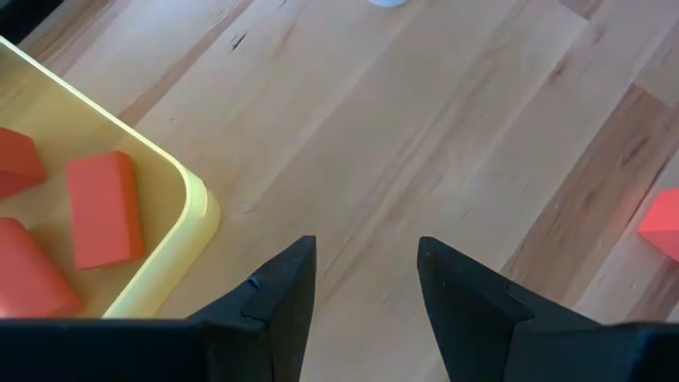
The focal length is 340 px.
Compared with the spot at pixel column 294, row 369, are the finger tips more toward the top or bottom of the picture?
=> top
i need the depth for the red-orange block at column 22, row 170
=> 0.186 m
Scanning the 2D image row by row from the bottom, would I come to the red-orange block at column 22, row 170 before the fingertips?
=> no
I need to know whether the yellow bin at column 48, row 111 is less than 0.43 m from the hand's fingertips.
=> yes
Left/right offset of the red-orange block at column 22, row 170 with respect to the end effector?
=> 0.185 m left
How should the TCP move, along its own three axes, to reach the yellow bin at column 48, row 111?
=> 0.191 m left / 0.032 m up / 0.116 m forward
